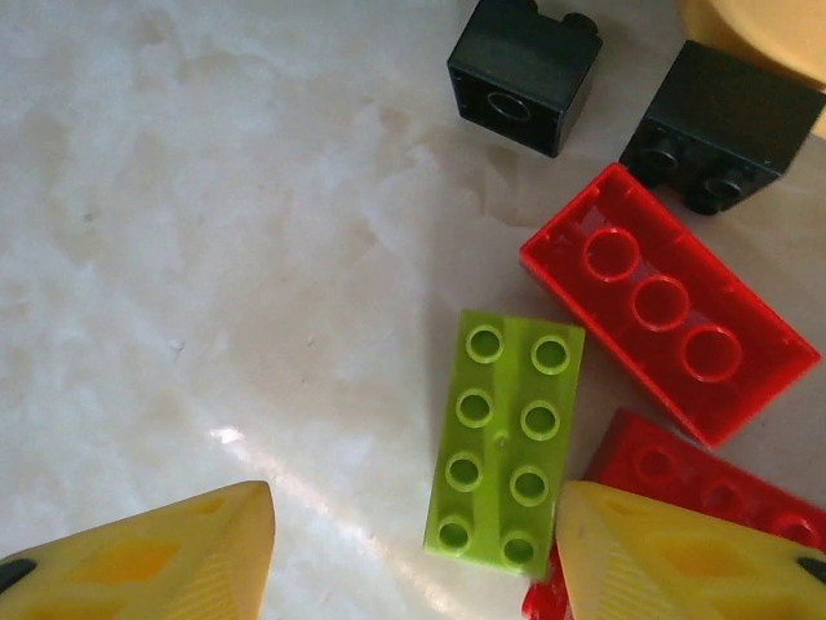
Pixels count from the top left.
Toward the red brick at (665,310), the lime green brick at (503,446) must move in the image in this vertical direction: up.
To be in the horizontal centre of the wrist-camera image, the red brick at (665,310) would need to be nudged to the left.
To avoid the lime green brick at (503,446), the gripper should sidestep left.
